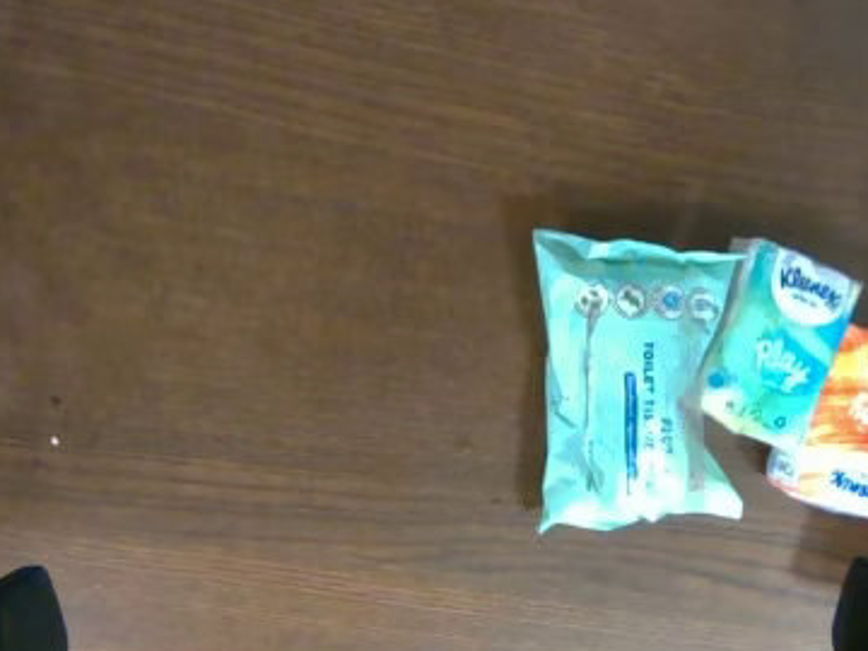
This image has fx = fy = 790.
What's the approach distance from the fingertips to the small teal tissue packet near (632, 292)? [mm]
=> 210 millimeters in the pointing direction.
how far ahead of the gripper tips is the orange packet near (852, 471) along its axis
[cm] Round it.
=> About 20 centimeters.
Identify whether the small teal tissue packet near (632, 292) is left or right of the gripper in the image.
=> I'd say right.
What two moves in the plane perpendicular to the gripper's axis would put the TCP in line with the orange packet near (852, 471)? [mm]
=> The alignment correction needed for the orange packet near (852, 471) in the tool frame is 166 millimeters right and 124 millimeters down.
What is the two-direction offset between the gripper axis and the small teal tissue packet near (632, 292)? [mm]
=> Move the gripper 69 millimeters right and 49 millimeters down.
